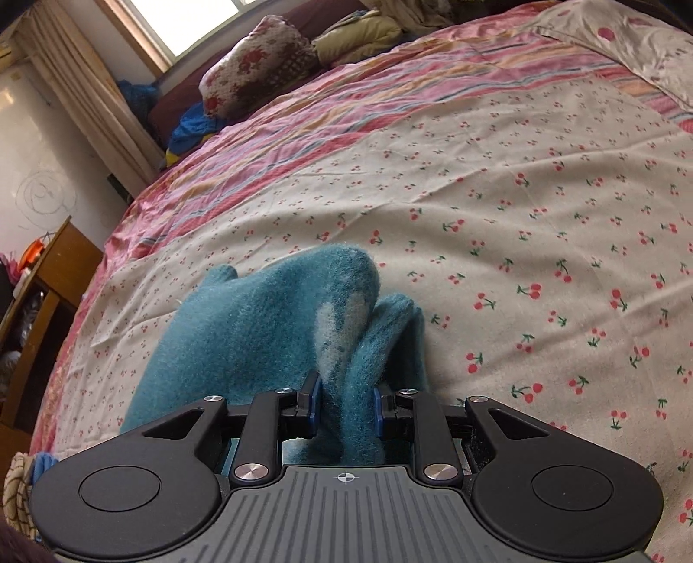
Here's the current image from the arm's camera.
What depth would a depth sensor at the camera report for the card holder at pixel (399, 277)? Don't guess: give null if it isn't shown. null
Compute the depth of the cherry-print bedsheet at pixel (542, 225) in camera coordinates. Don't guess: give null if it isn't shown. Close to 222 millimetres.
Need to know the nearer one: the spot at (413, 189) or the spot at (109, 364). I'd say the spot at (413, 189).
